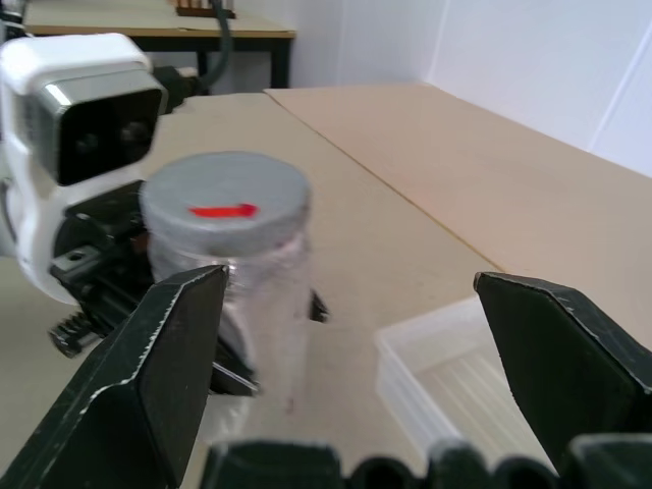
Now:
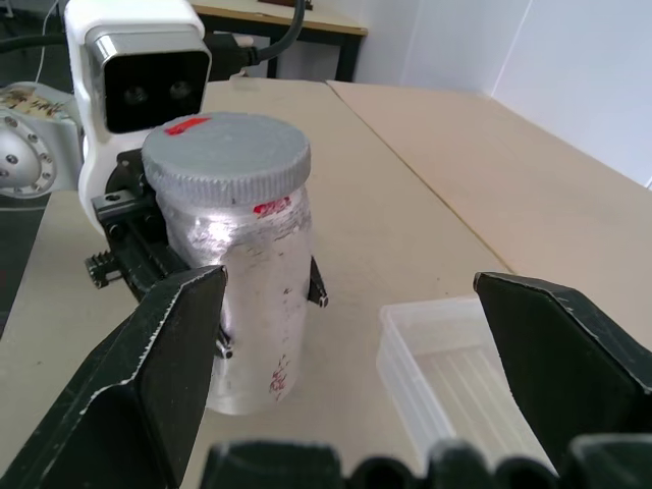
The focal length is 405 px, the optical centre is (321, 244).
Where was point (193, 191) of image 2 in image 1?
moved
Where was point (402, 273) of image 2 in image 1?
[383, 283]
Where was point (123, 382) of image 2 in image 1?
on the gripper
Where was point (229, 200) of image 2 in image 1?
moved
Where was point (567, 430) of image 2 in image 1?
on the gripper
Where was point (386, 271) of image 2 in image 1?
[366, 284]
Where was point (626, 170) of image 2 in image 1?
[567, 138]
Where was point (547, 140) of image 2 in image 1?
[490, 118]
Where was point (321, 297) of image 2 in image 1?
moved
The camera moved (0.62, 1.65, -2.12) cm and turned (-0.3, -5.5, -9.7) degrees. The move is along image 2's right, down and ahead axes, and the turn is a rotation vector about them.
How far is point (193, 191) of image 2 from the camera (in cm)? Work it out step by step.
Same point in image 1: it moved, so can't triangulate
Depth ≈ 11.9 cm
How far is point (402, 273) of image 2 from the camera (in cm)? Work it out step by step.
Same point in image 1: (383, 283)
Lens distortion: small
Corrected for the turn = (383, 283) rotated by (0.3, 5.5, 9.7) degrees = (416, 295)
Parallax in y = 295 - 273 = 22 px
Pixels from centre = 295 - 244 = 51 px
Depth = (focal length · move down - pixels from centre · move ahead) / parallax = (405 · 1.65 - 51 · (-2.12)) / 22 = (668.25 - (-108.12)) / 22 = 776.37 / 22 = 35.3 cm
